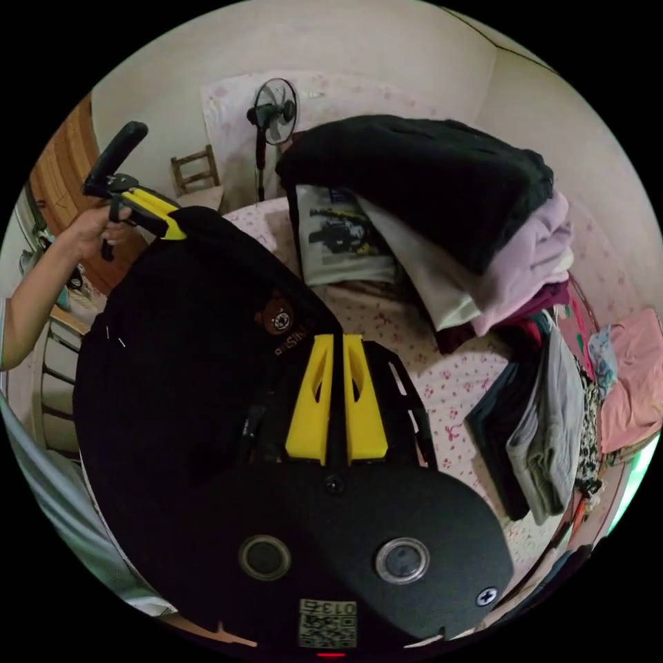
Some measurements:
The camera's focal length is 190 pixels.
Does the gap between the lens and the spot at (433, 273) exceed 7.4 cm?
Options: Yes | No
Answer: Yes
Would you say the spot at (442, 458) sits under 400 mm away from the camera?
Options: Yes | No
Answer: Yes
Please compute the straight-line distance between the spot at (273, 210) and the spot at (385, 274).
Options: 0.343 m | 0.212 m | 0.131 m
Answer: 0.343 m
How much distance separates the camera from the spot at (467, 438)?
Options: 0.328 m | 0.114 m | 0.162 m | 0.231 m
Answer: 0.231 m
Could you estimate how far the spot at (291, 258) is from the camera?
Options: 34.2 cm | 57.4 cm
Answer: 34.2 cm
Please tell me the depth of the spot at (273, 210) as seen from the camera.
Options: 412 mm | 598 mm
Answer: 412 mm
